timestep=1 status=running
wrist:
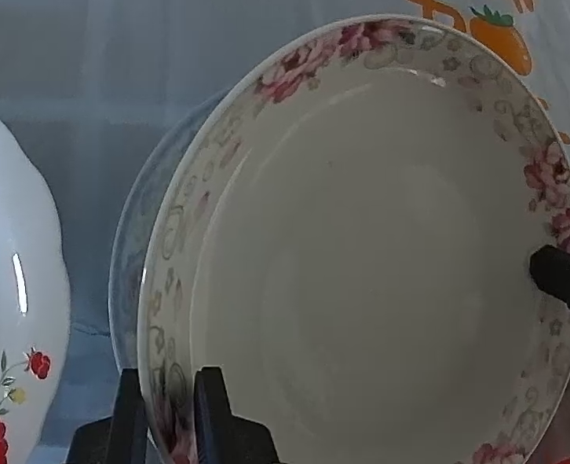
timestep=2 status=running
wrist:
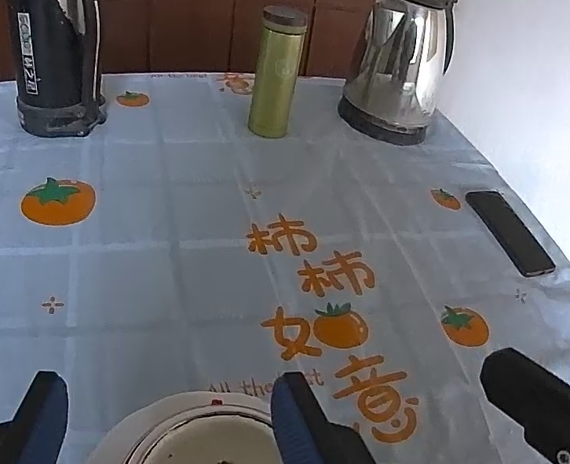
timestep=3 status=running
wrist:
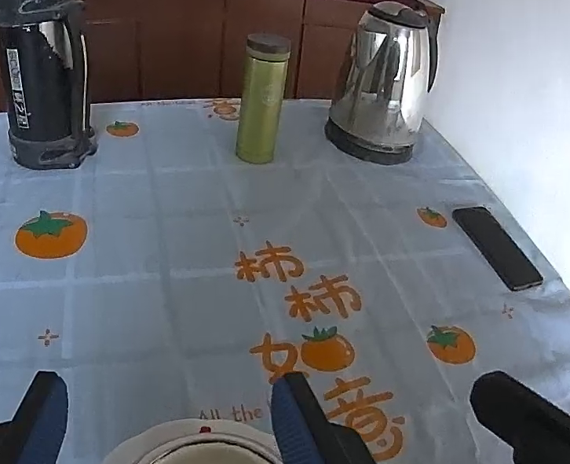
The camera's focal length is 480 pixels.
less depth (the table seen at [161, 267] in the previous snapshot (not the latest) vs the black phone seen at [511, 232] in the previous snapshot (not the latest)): The table.
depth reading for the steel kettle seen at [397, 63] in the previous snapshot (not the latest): 72.0 cm.
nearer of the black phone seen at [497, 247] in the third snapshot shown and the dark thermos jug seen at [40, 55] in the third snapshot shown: The dark thermos jug.
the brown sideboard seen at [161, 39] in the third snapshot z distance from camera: 219.2 cm.
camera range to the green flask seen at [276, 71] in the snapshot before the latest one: 64.7 cm.
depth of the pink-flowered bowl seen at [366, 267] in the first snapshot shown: 15.8 cm.
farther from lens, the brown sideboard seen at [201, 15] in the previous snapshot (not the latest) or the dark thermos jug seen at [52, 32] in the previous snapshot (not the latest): The brown sideboard.
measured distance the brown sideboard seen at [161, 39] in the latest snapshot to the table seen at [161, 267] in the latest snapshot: 199.1 cm.
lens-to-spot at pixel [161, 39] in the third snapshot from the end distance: 20.7 cm.
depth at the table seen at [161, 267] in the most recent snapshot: 52.1 cm.
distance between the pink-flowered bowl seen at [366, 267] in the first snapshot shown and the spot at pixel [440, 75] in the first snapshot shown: 7.0 cm.
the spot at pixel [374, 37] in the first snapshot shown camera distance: 13.7 cm.
